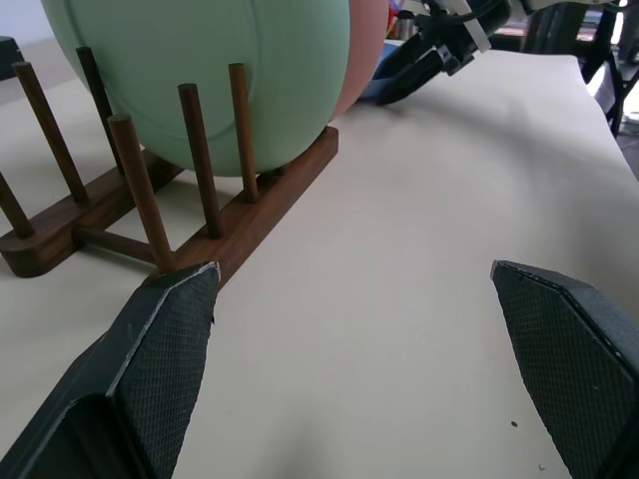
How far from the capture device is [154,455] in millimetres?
65

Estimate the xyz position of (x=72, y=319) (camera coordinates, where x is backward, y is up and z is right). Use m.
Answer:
(-0.191, -0.039, -0.122)

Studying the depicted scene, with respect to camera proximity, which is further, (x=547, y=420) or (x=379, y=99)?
(x=379, y=99)

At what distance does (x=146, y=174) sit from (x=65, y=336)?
0.309 feet

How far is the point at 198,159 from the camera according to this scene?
0.596 feet

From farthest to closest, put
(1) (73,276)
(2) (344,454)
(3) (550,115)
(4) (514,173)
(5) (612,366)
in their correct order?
(3) (550,115), (4) (514,173), (1) (73,276), (2) (344,454), (5) (612,366)

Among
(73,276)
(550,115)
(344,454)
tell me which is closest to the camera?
(344,454)

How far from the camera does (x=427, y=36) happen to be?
367 millimetres

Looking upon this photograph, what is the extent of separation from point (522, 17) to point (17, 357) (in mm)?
431

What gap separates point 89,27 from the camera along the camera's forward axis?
21.7 centimetres

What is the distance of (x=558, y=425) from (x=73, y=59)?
29.0cm

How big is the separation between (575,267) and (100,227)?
0.284 metres

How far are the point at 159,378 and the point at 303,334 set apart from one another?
0.120 meters

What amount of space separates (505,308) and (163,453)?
81 mm

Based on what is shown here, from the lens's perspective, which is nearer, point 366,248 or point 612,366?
point 612,366

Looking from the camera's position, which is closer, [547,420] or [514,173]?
[547,420]

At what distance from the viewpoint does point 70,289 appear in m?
0.207

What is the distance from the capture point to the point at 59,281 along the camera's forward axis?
21.2 centimetres

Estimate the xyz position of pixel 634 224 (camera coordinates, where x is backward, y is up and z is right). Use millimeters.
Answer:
(-258, 11, 209)

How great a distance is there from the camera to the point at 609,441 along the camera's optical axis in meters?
0.061

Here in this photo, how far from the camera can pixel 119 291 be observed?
206 millimetres

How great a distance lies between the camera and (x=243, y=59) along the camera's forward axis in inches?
7.58

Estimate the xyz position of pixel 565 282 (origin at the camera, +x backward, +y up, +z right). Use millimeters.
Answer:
(-77, -8, 49)
